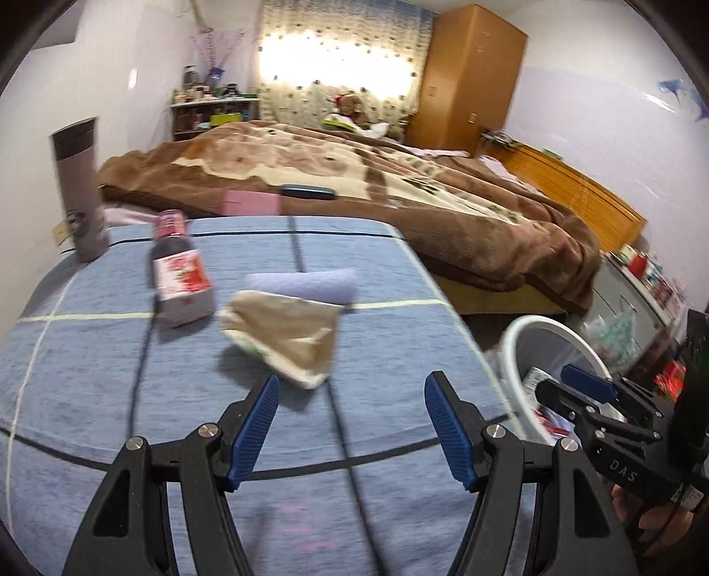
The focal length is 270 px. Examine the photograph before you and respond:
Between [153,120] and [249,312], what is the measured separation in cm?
206.6

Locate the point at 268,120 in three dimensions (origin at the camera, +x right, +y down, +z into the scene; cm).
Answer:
(-71.8, -161.8, 190.7)

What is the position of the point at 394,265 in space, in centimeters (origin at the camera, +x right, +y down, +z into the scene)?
(5.7, -5.3, 35.1)

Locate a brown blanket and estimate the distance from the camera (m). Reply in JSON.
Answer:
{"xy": [399, 186], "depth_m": 0.809}

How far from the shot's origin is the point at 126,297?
0.22 m

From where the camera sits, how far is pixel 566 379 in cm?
17.4

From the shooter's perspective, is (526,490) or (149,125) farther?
(149,125)

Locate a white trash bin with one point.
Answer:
(514, 350)

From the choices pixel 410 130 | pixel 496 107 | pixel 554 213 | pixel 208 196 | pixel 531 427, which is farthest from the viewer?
pixel 410 130

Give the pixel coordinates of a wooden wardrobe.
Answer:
(470, 75)

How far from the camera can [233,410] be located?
8.4 centimetres

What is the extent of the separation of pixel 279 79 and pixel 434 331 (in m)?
2.53

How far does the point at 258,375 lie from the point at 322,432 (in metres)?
0.07

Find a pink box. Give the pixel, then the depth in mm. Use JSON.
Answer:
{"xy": [251, 202], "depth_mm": 418}

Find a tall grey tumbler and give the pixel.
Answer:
(80, 191)

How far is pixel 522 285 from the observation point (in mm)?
686

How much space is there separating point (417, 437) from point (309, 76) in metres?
2.69

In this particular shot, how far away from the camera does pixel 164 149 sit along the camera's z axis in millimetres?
592

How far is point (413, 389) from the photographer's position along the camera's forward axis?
218 millimetres

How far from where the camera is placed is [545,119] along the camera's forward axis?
1.20m

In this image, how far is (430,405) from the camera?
10.2 cm

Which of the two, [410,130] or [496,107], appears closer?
[496,107]

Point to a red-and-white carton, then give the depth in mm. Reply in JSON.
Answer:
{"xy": [184, 279], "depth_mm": 220}
